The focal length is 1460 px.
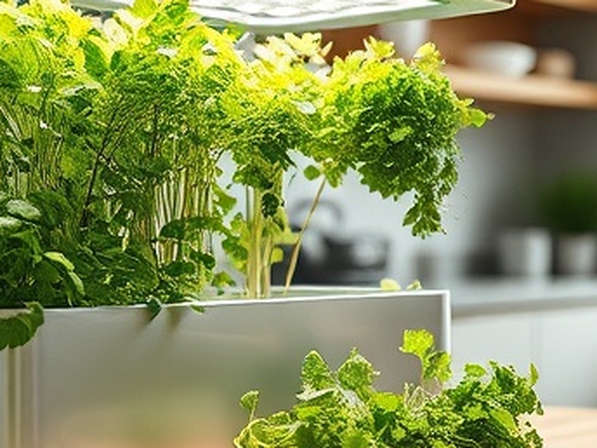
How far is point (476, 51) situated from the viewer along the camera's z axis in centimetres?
401

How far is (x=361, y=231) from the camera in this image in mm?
4060

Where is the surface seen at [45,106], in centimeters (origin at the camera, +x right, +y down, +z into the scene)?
(-19, -9, 112)

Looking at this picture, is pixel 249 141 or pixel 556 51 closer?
pixel 249 141

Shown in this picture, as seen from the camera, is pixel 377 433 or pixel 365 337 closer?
pixel 377 433

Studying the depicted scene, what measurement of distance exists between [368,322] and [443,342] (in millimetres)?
102

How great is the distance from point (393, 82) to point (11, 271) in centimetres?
34

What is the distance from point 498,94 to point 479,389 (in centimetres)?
283

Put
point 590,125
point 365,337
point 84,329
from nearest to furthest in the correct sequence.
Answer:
1. point 84,329
2. point 365,337
3. point 590,125

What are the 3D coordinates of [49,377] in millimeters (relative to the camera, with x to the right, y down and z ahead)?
(-170, 106, 1029)

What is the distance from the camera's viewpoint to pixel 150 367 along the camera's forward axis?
3.62ft

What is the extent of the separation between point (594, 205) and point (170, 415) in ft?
11.4

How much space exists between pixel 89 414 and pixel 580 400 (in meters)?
2.67

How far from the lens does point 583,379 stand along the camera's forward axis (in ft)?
11.8

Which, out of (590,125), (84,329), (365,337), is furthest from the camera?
(590,125)

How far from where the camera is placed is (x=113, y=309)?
1.08 metres

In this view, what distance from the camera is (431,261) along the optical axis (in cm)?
429

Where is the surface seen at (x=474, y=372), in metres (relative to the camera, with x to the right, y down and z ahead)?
(0.15, 0.12, 1.20)

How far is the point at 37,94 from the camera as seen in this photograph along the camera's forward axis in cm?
112

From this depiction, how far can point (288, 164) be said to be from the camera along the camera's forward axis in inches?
48.4

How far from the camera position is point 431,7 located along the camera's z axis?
1336 millimetres

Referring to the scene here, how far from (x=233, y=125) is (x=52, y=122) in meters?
0.15

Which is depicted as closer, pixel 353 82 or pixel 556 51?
pixel 353 82
